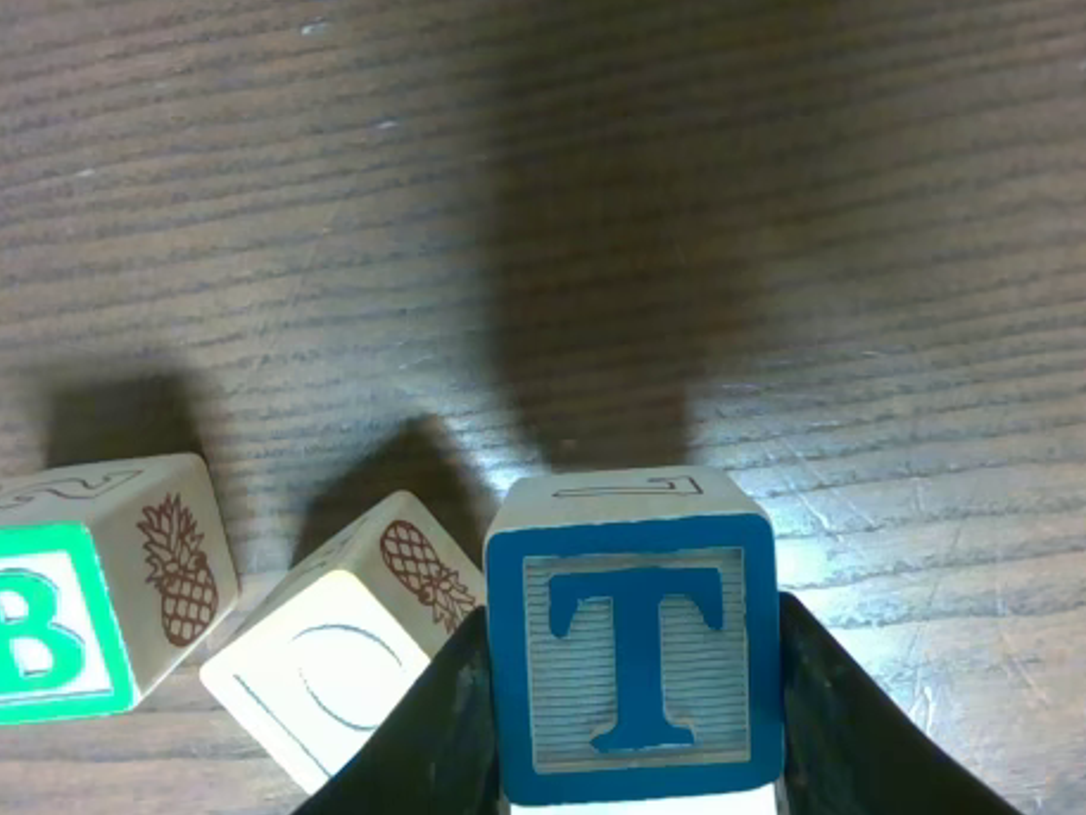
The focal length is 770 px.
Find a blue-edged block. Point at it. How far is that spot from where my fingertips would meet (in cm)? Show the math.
Where the fingertips would meet: pixel (617, 671), depth ~ 9.5 cm
Blue-edged block: pixel (630, 554), depth ~ 8.0 cm
Forward = object depth - fingertip depth = 8.0 - 9.5 = -1.5 cm
Right of the fingertips ~ 0.1 cm
Down from the fingertips ~ -1.8 cm
Straight-line distance = sqrt(forward**2 + right**2 + down**2) = sqrt((-1.5)**2 + 0.1**2 + (-1.8)**2) = 2.3 cm
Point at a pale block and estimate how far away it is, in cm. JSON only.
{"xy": [319, 666], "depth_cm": 10.8}
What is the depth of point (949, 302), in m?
0.124
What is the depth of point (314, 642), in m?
0.107
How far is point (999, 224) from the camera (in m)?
0.121
